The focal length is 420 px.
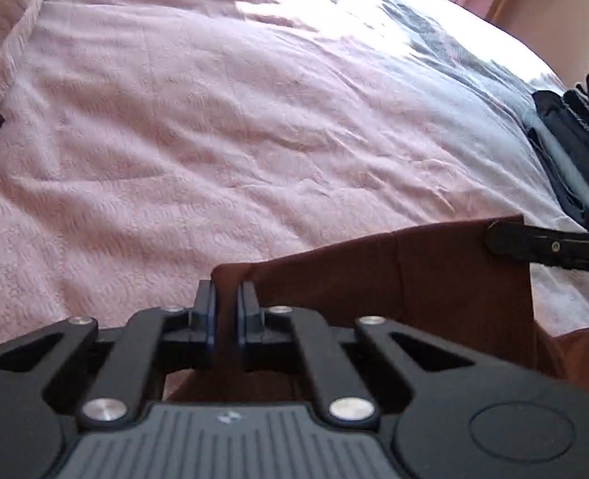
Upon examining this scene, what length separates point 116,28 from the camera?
0.331 m

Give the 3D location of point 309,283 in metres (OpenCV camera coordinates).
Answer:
(0.006, 0.018, 0.170)

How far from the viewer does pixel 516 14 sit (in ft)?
5.647

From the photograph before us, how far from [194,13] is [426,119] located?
0.965ft

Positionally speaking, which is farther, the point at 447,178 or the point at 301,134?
the point at 447,178

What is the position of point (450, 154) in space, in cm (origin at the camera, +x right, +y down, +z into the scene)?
(17.6, -8.9, 44.0)

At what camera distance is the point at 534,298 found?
0.342 metres

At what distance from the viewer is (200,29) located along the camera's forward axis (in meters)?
0.376

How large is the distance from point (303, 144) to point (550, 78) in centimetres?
89.6

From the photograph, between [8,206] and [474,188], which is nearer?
[8,206]

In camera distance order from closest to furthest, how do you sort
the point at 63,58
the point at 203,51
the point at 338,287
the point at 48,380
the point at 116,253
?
1. the point at 48,380
2. the point at 338,287
3. the point at 116,253
4. the point at 63,58
5. the point at 203,51

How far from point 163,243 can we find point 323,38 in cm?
40.1

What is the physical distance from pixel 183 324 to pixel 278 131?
0.243 meters

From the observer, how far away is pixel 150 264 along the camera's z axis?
0.209m

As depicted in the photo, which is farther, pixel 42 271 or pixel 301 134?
pixel 301 134

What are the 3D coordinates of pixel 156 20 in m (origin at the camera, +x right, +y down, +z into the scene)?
(-0.134, -0.217, 0.364)

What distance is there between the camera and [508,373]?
0.072 metres

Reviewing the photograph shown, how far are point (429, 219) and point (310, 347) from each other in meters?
0.273

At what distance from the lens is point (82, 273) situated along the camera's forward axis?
7.54 inches

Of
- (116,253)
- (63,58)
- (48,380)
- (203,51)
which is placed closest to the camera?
(48,380)

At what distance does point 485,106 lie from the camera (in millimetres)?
591

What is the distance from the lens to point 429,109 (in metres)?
0.476

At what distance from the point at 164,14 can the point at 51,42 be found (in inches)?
5.53
